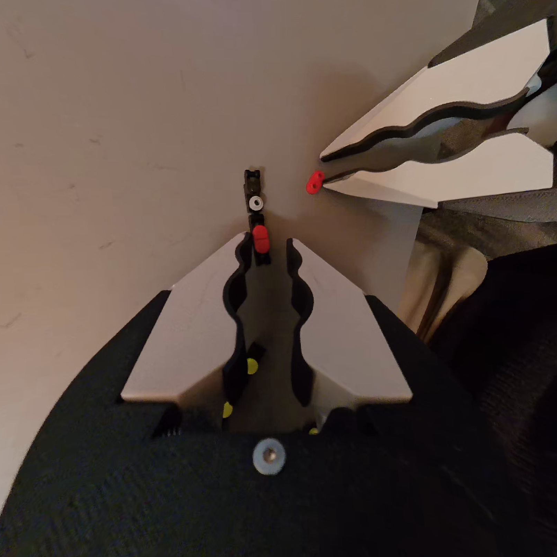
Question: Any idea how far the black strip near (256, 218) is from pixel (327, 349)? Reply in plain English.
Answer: The black strip near (256, 218) and pixel (327, 349) sit about 9.8 cm from each other.

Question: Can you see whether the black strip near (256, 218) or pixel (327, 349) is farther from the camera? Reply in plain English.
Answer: Of the black strip near (256, 218) and pixel (327, 349), the one with the larger depth is the black strip near (256, 218).

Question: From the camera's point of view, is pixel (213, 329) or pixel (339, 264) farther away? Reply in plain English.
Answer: When pixel (339, 264) and pixel (213, 329) are compared by camera distance, the farther is pixel (339, 264).

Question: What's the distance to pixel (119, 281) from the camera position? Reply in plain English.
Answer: The distance between the lens and pixel (119, 281) is 13.6 cm.

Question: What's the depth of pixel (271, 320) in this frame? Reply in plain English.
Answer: Pixel (271, 320) appears at a camera distance of 16.4 cm.

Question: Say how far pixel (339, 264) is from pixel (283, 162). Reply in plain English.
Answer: A straight line from pixel (339, 264) to pixel (283, 162) would be 7.4 cm long.

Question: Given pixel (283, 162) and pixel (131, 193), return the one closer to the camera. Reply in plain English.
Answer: Comparing pixel (283, 162) and pixel (131, 193), the smaller distance from the camera belongs to pixel (131, 193).

